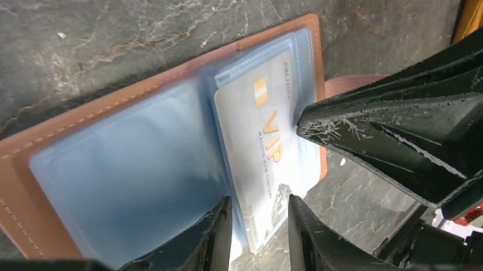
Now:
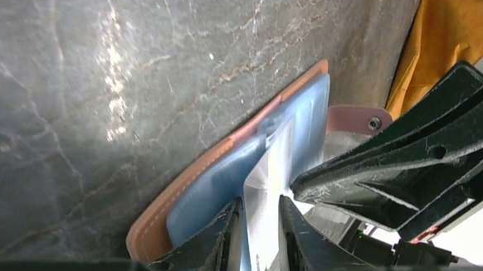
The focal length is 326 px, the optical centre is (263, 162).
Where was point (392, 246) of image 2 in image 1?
[464, 239]
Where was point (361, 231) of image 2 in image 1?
[424, 221]
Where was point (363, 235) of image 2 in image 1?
[427, 226]
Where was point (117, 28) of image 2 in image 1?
out of view
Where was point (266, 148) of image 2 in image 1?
moved
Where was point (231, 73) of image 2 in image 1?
[112, 52]
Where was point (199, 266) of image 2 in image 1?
on the gripper
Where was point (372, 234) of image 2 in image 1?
[438, 225]
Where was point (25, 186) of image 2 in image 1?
out of view
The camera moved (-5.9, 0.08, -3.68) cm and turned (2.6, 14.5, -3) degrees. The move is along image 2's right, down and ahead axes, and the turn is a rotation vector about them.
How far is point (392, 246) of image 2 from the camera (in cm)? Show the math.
In image 1: (464, 239)
Lens distortion: small
Without the rotation = (464, 239) rotated by (-2.6, -14.5, 3) degrees = (361, 253)
Disparity in x = 361 − 392 = -31 px
Pixels from centre = 361 − 263 = 98 px
Depth = (focal length × move right − pixels from centre × move ahead) / disparity = (326 × (-5.9) − 98 × (-3.68)) / (-31) = (-1923.4 − (-360.64)) / (-31) = -1562.76 / (-31) = 50.4 cm
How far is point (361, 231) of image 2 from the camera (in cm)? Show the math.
In image 1: (424, 221)
Lens distortion: small
Without the rotation = (424, 221) rotated by (-2.6, -14.5, 3) degrees = (329, 237)
Disparity in x = 329 − 361 = -32 px
Pixels from centre = 329 − 263 = 66 px
Depth = (focal length × move right − pixels from centre × move ahead) / disparity = (326 × (-5.9) − 66 × (-3.68)) / (-32) = (-1923.4 − (-242.88)) / (-32) = -1680.52 / (-32) = 52.5 cm
